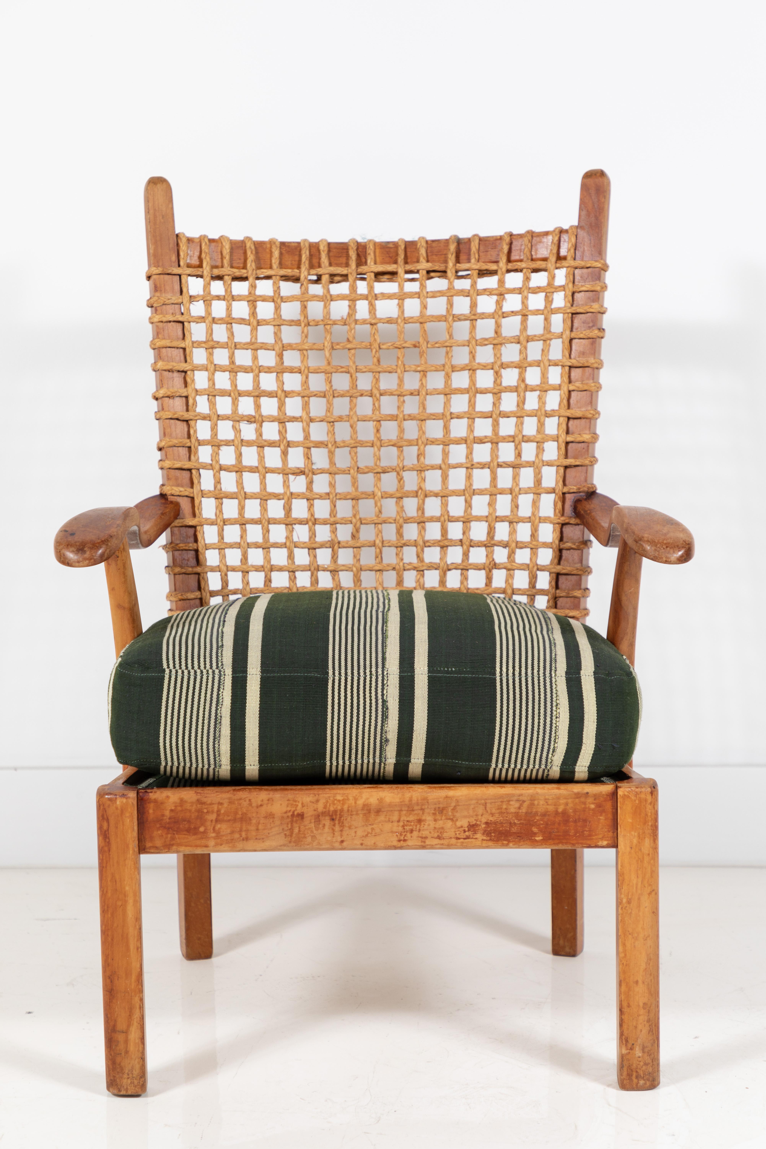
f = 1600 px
- I'd like the distance from the camera to the chair leg seen at 637,936. (in feet)
= 5.5
- checking depth order, the wooden armchair or the chair front leg seen at 122,942 nearer the camera?
= chair front leg
- So which is further, the green striped cushion seen at 371,692 or pixel 405,31?
= pixel 405,31
- what is distance of the chair seat frame to the camera
(in feet)
= 5.4
- Is pixel 205,66 farther from the camera than pixel 552,754, or is it the other way around?
= pixel 205,66
- Pixel 351,153 closer than 4 ft to the lens? Return a boolean.
= false
- The green striped cushion seen at 371,692 from the chair front leg seen at 122,942, distance? (in feet)
= 1.2
